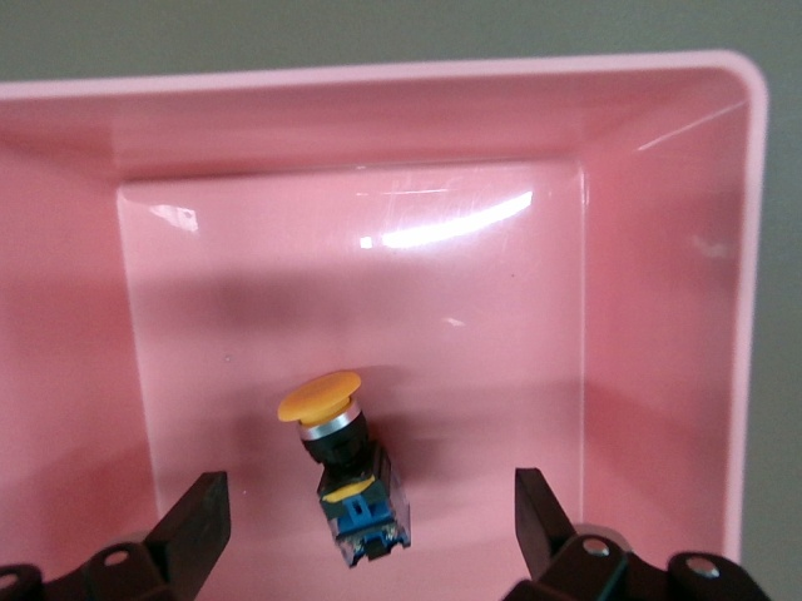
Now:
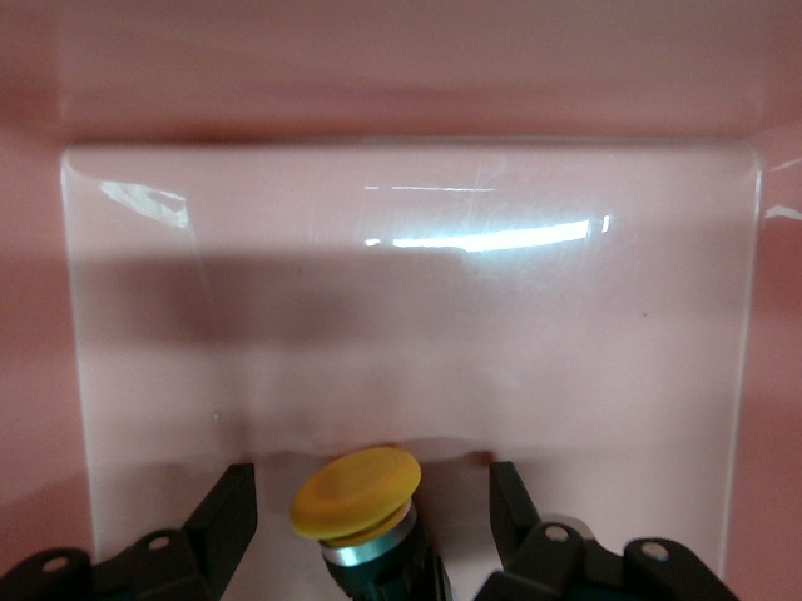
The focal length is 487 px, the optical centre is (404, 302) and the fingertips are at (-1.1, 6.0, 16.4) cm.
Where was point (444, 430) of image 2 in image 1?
[381, 361]
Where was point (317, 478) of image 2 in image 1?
[296, 392]
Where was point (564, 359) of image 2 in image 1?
[459, 309]
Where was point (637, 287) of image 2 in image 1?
[505, 257]
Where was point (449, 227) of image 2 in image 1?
[375, 223]
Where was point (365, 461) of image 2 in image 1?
[325, 379]
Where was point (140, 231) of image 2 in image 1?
[172, 239]
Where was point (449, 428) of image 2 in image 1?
[384, 359]
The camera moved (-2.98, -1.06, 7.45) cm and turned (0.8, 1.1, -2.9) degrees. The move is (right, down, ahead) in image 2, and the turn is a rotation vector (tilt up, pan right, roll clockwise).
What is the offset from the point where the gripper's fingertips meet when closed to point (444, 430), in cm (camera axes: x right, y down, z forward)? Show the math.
Same point in image 1: (381, 361)
Lens distortion: small
With the camera's turn undone = (381, 361) rotated by (-0.8, -1.1, 2.9) degrees = (368, 367)
Shift in x = 368 - 444 = -76 px
Pixels from centre = 368 - 404 = -36 px
Depth = (focal length * move right - pixels from centre * move ahead) / shift = (487 * (-2.98) - (-36) * 7.45) / (-76) = (-1451.26 - (-268.2)) / (-76) = -1183.06 / (-76) = 15.6 cm
Right of the camera = (x - centre x) * depth / focal length = (444 - 404) * 15.6 / 487 = 1.3 cm
Down from the camera = (y - centre y) * depth / focal length = (430 - 302) * 15.6 / 487 = 4.1 cm
Offset = (right, down, depth) - fingertips = (1.3, 4.1, 15.6) - (-1.1, 6.0, 16.4) = (2.4, -1.9, -0.8) cm
Is that point where the fingertips would close? no
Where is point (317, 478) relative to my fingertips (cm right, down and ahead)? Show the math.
Same point in image 1: (296, 392)
Lens distortion: small
With the camera's turn undone = (296, 392) rotated by (-0.8, -1.1, 2.9) degrees = (281, 394)
Shift in y = 394 - 478 = -84 px
Pixels from centre = 394 - 302 = 92 px
Depth = (focal length * move down - pixels from centre * move ahead) / shift = (487 * (-1.06) - 92 * 7.45) / (-84) = (-516.22 - 685.4) / (-84) = -1201.62 / (-84) = 14.3 cm
Right of the camera = (x - centre x) * depth / focal length = (317 - 404) * 14.3 / 487 = -2.6 cm
Down from the camera = (y - centre y) * depth / focal length = (478 - 302) * 14.3 / 487 = 5.2 cm
Offset = (right, down, depth) - fingertips = (-2.6, 5.2, 14.3) - (-1.1, 6.0, 16.4) = (-1.5, -0.8, -2.1) cm
Is that point where the fingertips would close? maybe
